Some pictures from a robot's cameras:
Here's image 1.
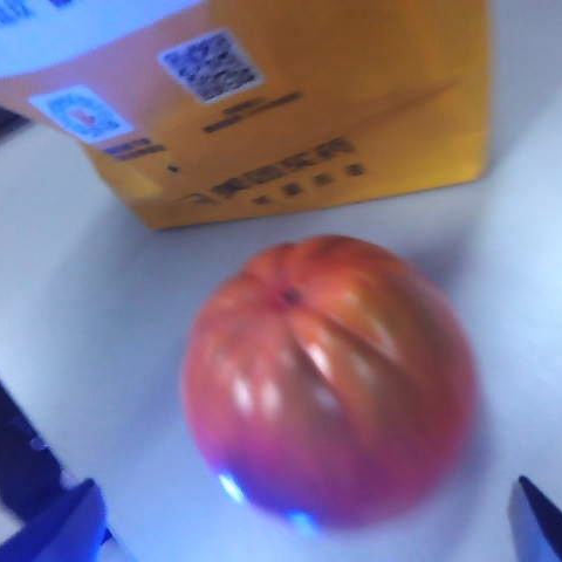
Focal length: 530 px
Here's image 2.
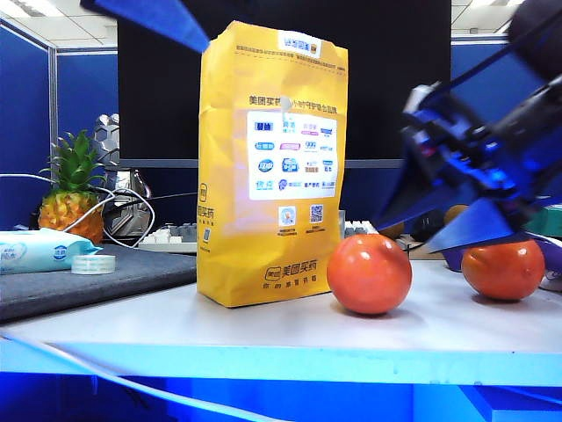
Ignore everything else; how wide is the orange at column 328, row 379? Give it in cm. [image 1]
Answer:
About 7.2 centimetres.
